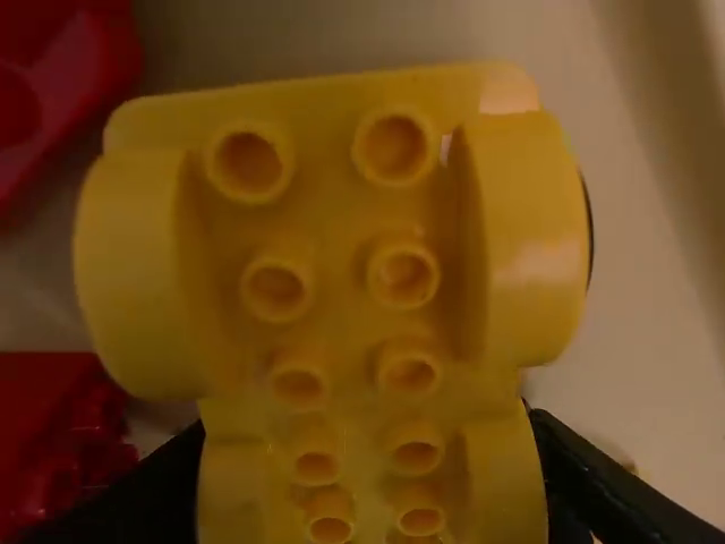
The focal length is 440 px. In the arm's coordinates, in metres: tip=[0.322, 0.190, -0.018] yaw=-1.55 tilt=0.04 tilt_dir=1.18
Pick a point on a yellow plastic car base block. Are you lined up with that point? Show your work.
Yellow plastic car base block: pixel (313, 271)
Going straight down, the gripper lands at: (374, 436)
Error right in the picture ≈ -0.007 m
Error up in the picture ≈ 0.048 m
Picture right, in the arm's axes = (cos(yaw), sin(yaw)) = (cos(-1.55), sin(-1.55)) = (0.021, -1.000)
Picture up, in the arm's axes = (-sin(yaw), cos(yaw)) = (1.000, 0.021)
Move = error right × picture right + error up × picture up = -0.007 × (0.021, -1.000) + 0.048 × (1.000, 0.021) = (0.048, 0.008) m
Target = tip + move = (0.322, 0.190) + (0.048, 0.008) = (0.370, 0.198) m
Length of the move = √(0.048² + 0.008²) = 0.049 m
Lined up (within 0.02 m)? 0.049 ≥ 0.02, so no
